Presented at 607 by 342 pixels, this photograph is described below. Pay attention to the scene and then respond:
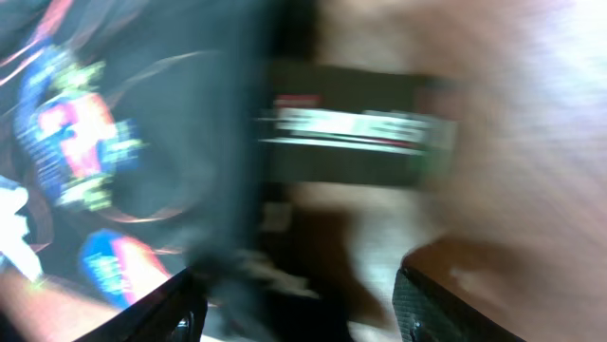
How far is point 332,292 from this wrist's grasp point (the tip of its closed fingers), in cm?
1.9

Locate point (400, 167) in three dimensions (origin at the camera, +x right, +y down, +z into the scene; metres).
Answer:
(0.028, -0.001, 0.086)

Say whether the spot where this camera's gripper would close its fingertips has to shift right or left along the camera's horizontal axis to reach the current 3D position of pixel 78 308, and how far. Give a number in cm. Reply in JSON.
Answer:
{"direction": "left", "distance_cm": 14.1}

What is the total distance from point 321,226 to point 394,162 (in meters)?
0.033

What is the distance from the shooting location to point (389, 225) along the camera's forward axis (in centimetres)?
9.4

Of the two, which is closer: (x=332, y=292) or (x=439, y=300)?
(x=439, y=300)

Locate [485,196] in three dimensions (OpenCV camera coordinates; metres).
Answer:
(0.049, 0.007, 0.081)

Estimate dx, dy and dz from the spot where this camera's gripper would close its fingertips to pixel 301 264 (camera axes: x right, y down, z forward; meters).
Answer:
(0.000, -0.001, 0.015)

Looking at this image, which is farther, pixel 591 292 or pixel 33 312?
pixel 33 312

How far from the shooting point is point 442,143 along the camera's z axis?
0.082 m

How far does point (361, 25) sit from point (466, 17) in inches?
1.01

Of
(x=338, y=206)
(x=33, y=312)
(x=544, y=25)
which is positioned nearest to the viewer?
(x=544, y=25)

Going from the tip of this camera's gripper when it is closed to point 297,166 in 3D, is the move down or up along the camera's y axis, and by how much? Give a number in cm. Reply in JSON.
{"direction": "up", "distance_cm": 3.6}

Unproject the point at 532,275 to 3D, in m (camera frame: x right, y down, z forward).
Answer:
(0.062, 0.028, 0.081)

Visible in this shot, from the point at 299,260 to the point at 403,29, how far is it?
80mm

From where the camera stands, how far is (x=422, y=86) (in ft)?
0.266

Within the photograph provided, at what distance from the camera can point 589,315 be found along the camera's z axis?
0.256ft

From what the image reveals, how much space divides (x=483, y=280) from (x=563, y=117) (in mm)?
47

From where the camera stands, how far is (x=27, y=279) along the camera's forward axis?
215 millimetres

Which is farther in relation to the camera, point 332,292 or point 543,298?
point 332,292

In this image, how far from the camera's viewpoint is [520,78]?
7.2 cm

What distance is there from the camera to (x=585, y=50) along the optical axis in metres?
0.066

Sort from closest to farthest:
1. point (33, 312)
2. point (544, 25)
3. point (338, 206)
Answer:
point (544, 25) → point (338, 206) → point (33, 312)

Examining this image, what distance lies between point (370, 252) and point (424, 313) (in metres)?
0.027

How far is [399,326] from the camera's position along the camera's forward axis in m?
0.091

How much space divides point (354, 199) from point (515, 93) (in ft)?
0.165

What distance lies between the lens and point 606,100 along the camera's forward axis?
67mm
